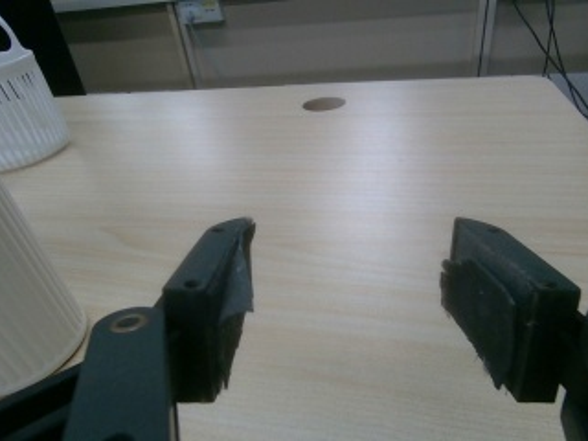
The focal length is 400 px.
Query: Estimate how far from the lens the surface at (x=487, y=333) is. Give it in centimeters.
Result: 7.9 cm
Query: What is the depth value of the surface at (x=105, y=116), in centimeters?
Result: 52.4 cm
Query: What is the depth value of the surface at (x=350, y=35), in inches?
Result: 61.4 in
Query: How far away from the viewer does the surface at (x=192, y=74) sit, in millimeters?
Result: 1774 mm
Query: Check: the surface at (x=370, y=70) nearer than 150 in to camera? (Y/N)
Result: Y
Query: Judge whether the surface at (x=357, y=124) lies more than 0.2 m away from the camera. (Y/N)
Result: Y
